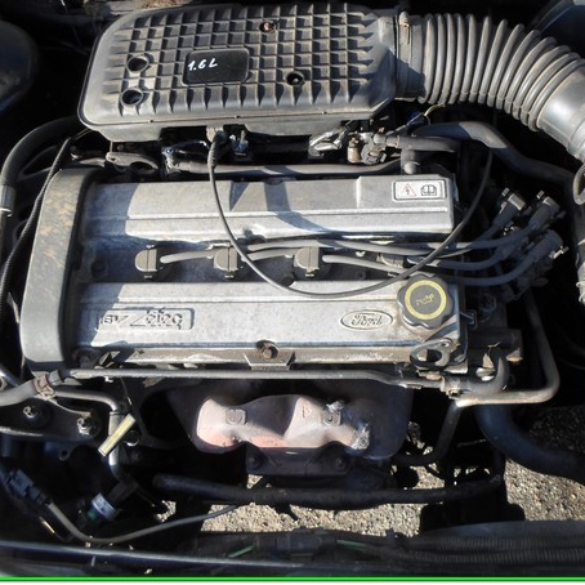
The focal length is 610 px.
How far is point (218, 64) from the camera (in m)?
0.758
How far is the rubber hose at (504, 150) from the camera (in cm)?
78.1
